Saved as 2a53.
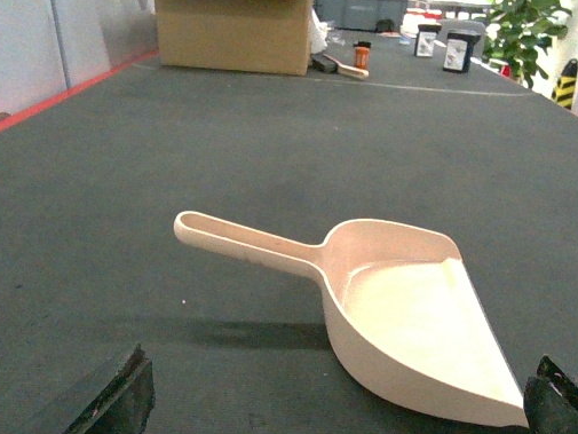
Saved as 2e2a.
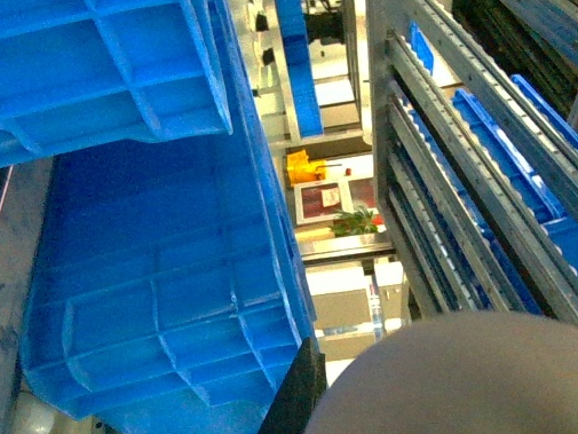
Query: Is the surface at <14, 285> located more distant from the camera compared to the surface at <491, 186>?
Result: nope
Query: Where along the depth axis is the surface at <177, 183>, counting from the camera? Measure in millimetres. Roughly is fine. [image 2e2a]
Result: ~340 mm
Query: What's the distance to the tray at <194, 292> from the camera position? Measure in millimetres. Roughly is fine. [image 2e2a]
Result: ~274 mm
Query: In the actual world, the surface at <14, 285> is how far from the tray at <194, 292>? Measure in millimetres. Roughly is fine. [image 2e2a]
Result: ~104 mm
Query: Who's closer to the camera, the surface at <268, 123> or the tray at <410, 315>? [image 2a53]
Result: the tray at <410, 315>
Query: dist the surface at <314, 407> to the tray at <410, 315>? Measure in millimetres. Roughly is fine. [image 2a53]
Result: ~141 mm
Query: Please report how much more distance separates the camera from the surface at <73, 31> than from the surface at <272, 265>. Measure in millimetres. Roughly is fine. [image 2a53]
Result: ~798 mm
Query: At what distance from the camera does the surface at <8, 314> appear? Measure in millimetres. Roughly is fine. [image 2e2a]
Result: ~262 mm
